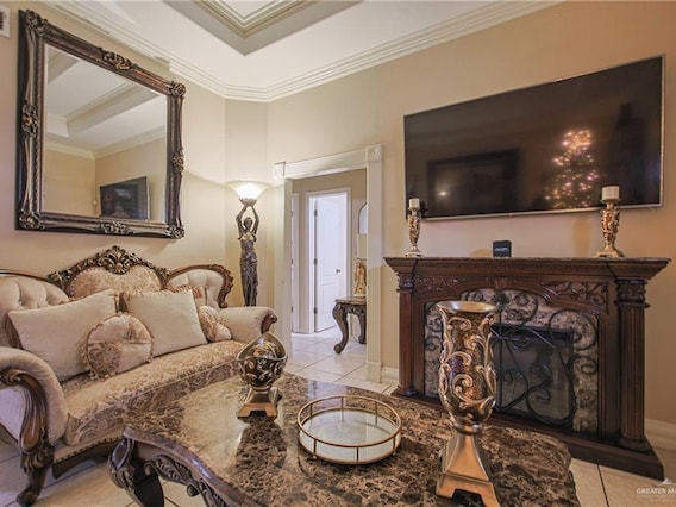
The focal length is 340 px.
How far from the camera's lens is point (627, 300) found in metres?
1.92

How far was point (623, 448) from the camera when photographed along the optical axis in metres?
1.89

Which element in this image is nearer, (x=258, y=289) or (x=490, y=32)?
(x=490, y=32)

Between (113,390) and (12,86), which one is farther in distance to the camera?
(12,86)

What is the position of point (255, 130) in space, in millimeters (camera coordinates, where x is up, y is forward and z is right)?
(1403, 3781, -953)

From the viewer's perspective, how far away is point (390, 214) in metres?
3.06

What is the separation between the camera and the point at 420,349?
8.50 feet

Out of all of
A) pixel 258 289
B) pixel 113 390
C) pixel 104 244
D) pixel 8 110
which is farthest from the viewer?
pixel 258 289

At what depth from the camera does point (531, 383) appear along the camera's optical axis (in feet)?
7.29

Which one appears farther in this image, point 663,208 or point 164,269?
point 164,269

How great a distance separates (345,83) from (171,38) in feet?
5.26

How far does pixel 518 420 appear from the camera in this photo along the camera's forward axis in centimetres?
218

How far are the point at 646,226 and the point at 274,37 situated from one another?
3113 mm

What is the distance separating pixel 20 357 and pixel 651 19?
154 inches

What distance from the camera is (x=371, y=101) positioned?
3.17 meters

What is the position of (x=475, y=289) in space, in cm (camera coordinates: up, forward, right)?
(-26, 241, 96)

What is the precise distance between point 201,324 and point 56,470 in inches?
46.6

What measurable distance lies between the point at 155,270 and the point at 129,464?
1.94 meters

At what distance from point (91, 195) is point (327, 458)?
8.70 ft

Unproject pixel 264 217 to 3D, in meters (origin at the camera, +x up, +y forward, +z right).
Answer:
(0.41, 3.77, -0.84)

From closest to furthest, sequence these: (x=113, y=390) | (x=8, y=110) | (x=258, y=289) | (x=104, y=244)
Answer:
1. (x=113, y=390)
2. (x=8, y=110)
3. (x=104, y=244)
4. (x=258, y=289)

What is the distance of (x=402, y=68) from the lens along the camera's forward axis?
3.02 metres

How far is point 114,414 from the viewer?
5.42 feet
